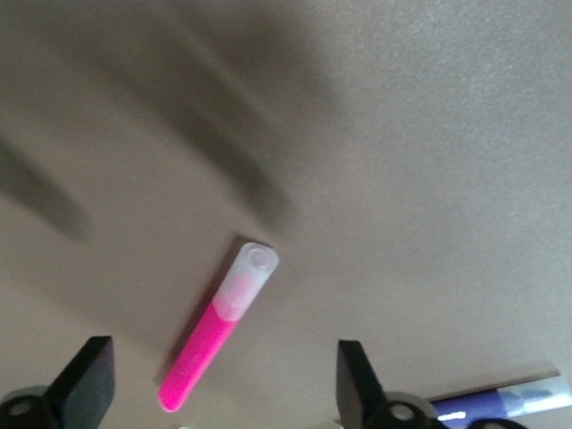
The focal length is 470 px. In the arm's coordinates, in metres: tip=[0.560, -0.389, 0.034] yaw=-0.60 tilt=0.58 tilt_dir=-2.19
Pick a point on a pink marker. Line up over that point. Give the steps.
Pink marker: at (257, 260)
Spot straight below the gripper: (228, 299)
Gap right in the picture ~ 0.012 m
Gap up in the picture ~ 0.019 m
Picture right, in the arm's axes = (cos(yaw), sin(yaw)) = (cos(-0.60), sin(-0.60)) = (0.825, -0.565)
Picture up, in the arm's axes = (-sin(yaw), cos(yaw)) = (0.565, 0.825)
Move = gap right * picture right + gap up * picture up = 0.012 * (0.825, -0.565) + 0.019 * (0.565, 0.825) = (0.021, 0.009) m
Goal = tip + move = (0.560, -0.389) + (0.021, 0.009) = (0.581, -0.380) m
Length of the move = sqrt(0.021**2 + 0.009**2) = 0.023 m
Lined up before moving (within 0.02 m)? 0.023 >= 0.02, so no
